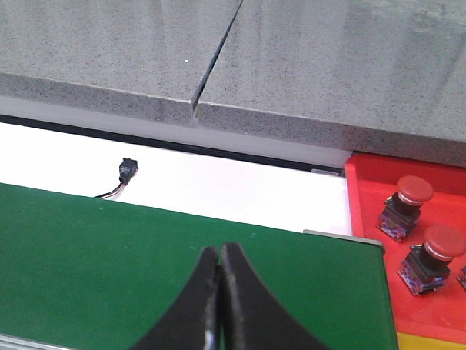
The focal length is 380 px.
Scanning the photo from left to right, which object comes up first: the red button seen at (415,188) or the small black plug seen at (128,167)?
the small black plug

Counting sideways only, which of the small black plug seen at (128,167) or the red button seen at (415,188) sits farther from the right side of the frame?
the small black plug

